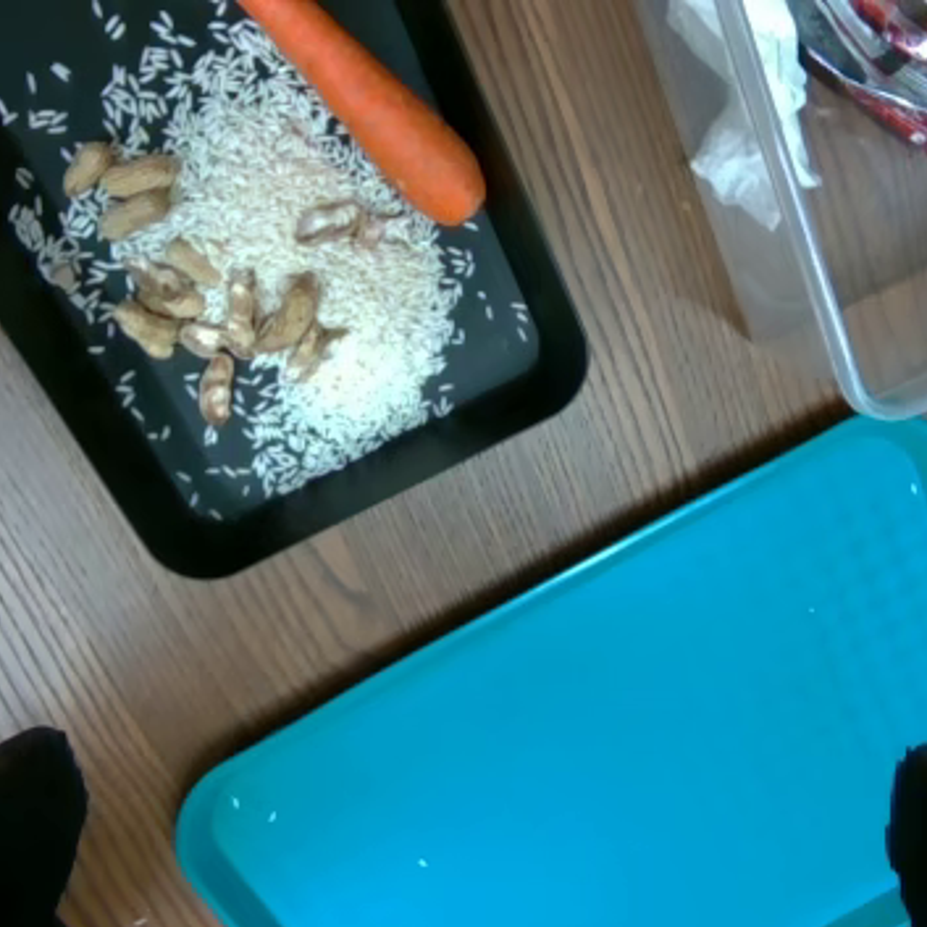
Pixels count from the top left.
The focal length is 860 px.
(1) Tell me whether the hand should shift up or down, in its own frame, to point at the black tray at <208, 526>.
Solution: Down
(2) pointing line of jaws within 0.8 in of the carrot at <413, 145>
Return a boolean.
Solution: False
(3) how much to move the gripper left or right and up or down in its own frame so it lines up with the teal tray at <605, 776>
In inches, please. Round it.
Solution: 2 in right and 10 in down
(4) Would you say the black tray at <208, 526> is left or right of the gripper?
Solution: Left
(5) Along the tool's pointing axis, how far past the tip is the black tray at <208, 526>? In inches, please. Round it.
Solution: 10 in
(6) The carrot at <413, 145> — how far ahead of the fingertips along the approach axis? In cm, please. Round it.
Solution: 26 cm
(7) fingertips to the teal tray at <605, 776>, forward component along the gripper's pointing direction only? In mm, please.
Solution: 250 mm
